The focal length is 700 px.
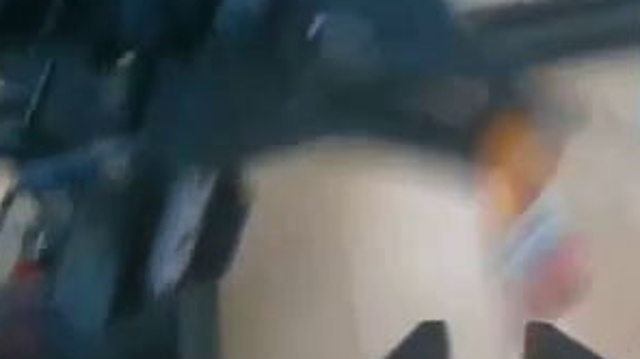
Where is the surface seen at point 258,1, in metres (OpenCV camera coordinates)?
(-0.012, -0.037, 0.154)

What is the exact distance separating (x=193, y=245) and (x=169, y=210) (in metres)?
0.01

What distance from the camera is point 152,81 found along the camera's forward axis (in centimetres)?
16.9

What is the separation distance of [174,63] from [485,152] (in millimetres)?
72

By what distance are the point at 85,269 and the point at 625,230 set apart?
0.26 metres

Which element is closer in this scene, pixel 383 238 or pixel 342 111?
pixel 342 111

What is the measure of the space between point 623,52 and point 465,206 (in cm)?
20.0

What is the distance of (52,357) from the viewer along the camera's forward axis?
0.33 m

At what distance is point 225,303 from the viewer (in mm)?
352

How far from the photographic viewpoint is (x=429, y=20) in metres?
0.14

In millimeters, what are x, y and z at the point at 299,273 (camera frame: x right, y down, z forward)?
(-10, 48, 359)

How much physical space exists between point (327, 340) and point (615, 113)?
0.784 feet

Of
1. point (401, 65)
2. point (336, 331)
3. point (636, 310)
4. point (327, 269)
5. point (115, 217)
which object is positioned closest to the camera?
point (401, 65)

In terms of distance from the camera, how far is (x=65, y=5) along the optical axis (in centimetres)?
16.5

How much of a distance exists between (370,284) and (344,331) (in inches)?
1.28

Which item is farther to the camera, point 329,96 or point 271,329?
point 271,329

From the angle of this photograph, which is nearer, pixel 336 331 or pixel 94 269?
pixel 94 269

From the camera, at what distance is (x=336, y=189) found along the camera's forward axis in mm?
416

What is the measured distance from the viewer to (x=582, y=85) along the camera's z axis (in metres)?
0.46

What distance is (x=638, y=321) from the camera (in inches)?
11.23

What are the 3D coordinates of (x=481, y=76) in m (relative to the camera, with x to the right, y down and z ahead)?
(0.033, -0.021, 0.144)

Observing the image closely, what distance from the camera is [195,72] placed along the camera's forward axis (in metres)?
0.16

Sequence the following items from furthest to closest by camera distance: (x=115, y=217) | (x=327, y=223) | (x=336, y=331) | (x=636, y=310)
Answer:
(x=327, y=223), (x=336, y=331), (x=636, y=310), (x=115, y=217)
